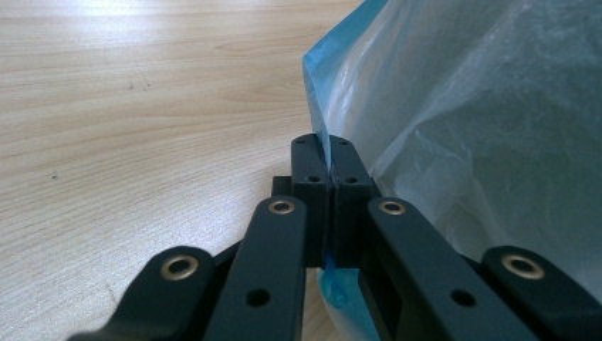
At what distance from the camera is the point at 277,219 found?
0.072 meters

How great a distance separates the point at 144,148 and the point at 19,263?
0.273 feet

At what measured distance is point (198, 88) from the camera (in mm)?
235

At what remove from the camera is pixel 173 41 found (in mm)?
251

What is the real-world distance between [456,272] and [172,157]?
0.180 m

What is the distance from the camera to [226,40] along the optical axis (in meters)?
0.277

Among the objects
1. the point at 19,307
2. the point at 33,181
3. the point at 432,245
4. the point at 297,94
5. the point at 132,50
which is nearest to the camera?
the point at 432,245

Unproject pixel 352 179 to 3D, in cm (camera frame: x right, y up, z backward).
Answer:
(1.6, -0.3, -9.0)

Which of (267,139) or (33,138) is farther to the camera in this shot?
(267,139)

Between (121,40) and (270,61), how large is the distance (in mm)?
121

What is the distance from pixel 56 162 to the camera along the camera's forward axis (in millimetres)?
168

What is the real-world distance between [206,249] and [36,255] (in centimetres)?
7.8

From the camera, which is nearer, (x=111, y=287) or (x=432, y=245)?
(x=432, y=245)

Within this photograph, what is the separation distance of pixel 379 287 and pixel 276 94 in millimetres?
216

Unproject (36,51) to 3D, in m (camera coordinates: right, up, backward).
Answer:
(-0.171, 0.077, -0.199)

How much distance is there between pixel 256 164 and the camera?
0.720ft

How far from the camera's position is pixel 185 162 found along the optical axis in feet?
0.651

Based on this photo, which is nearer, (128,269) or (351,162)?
(351,162)

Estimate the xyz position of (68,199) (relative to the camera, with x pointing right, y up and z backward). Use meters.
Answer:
(-0.122, -0.016, -0.161)

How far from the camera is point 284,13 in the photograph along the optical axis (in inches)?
13.35

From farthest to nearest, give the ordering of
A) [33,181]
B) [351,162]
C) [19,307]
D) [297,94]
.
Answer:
[297,94], [33,181], [19,307], [351,162]

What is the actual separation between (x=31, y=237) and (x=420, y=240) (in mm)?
176

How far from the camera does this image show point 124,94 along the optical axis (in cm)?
20.7
